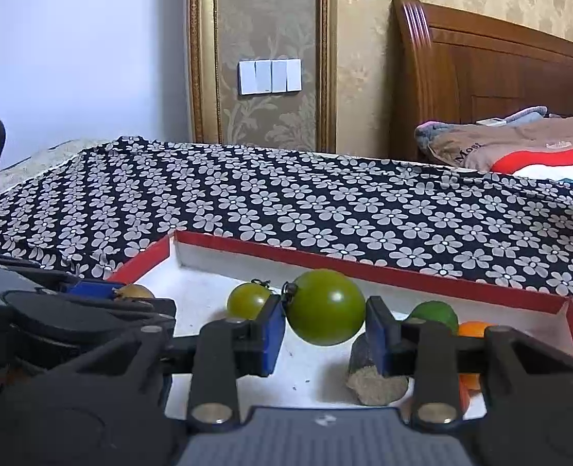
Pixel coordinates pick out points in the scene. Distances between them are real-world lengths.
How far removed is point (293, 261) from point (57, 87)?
924 millimetres

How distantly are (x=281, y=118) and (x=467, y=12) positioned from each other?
31.78 inches

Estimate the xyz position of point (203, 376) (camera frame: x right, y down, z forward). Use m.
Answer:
(-0.017, 0.028, 0.071)

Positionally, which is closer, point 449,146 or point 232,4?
point 232,4

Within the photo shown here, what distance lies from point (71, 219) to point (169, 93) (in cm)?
66.1

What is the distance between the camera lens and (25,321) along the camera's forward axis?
0.099 meters

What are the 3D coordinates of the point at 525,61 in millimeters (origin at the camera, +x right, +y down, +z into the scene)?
(956, -691, 1218)

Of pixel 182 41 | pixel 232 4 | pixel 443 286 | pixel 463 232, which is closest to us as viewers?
pixel 443 286

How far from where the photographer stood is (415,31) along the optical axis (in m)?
1.021

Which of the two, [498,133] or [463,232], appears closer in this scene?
[463,232]

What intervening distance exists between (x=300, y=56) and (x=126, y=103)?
1.640 ft

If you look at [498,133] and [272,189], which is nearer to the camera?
[272,189]

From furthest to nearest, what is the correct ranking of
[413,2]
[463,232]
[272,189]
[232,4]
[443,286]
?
1. [413,2]
2. [232,4]
3. [272,189]
4. [463,232]
5. [443,286]

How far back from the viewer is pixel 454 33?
1.080 meters

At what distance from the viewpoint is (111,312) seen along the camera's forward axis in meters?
0.148

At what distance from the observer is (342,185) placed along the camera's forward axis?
0.489 meters

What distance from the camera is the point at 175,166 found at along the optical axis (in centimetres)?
58.3

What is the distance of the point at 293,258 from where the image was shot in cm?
28.3

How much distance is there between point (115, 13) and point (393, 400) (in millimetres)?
1056

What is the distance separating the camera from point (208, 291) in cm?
29.9

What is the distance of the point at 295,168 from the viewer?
0.562m

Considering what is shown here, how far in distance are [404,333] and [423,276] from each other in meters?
0.164

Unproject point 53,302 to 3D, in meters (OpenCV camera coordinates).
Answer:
(-0.091, 0.028, 0.128)
